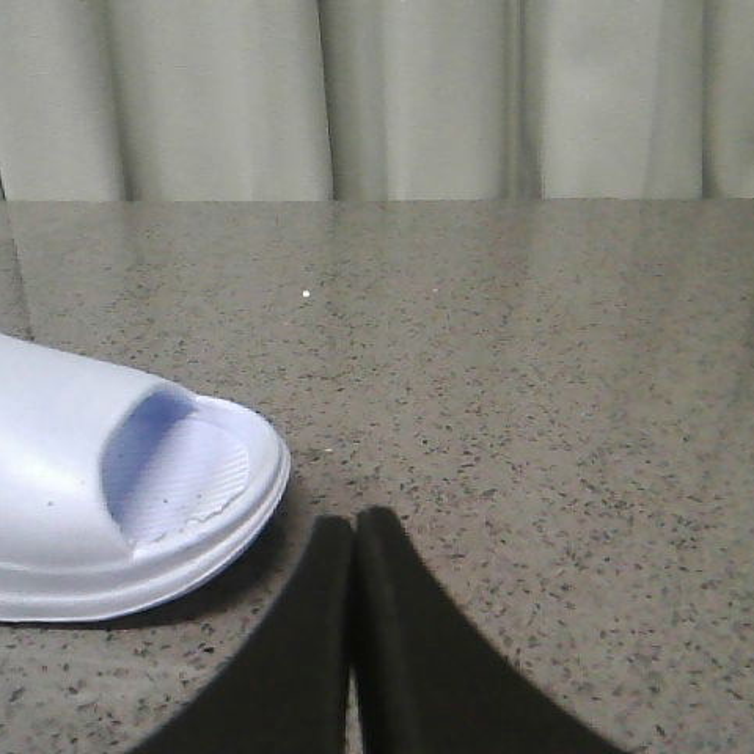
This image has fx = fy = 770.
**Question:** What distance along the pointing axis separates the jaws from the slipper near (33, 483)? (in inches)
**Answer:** 3.3 in

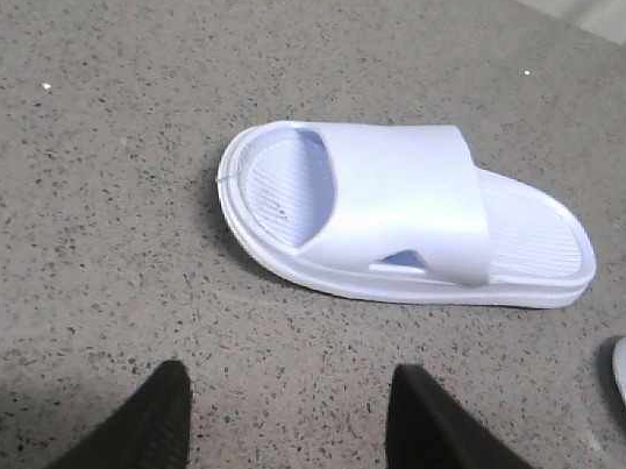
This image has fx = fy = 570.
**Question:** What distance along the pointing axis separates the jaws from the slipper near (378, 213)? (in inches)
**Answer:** 5.9 in

